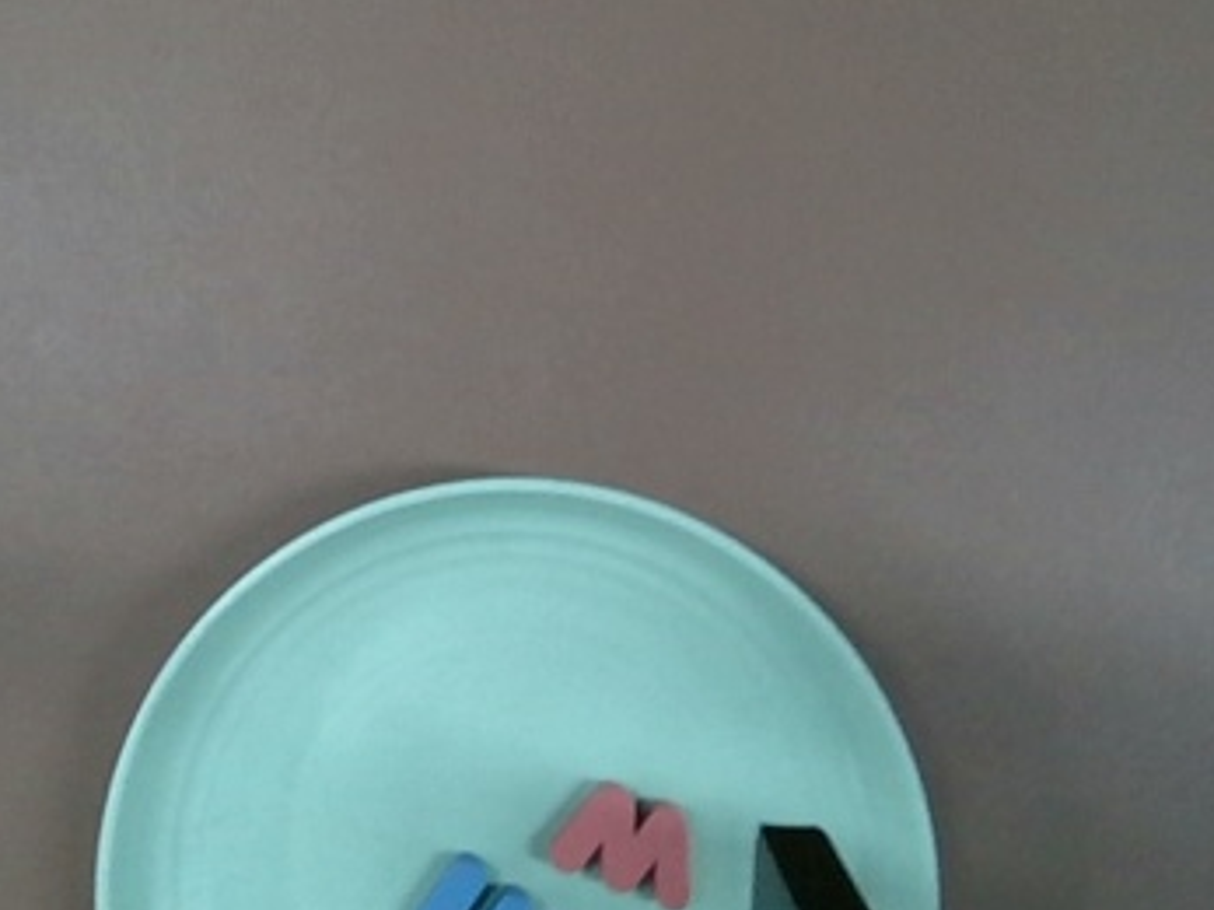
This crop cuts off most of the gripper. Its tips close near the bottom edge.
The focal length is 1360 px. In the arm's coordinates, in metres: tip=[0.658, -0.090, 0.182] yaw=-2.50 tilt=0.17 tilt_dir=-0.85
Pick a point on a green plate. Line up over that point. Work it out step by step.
Green plate: pixel (418, 680)
Where the gripper would land: (414, 683)
Error right in the image ~ 0.001 m
Error up in the image ~ 0.000 m
Image right, in the arm's axes = (cos(yaw), sin(yaw)) = (cos(-2.50), sin(-2.50)) = (-0.801, -0.598)
Image up, in the arm's axes = (-sin(yaw), cos(yaw)) = (0.598, -0.801)
Move = error right * image right + error up * image up = 0.001 * (-0.801, -0.598) + 0.000 * (0.598, -0.801) = (-0.001, -0.001) m
Goal = tip + move = (0.658, -0.090) + (-0.001, -0.001) = (0.657, -0.091) m
Distance to move = sqrt((-0.001)**2 + (-0.001)**2) = 0.001 m
Lined up to begin with (within 0.02 m)? 0.001 < 0.02, so yes
